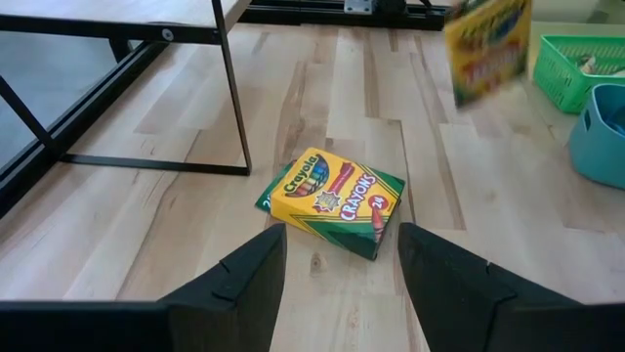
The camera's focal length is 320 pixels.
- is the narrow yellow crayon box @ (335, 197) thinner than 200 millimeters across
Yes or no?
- Yes
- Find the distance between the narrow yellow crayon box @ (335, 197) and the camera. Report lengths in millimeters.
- ~264 millimeters
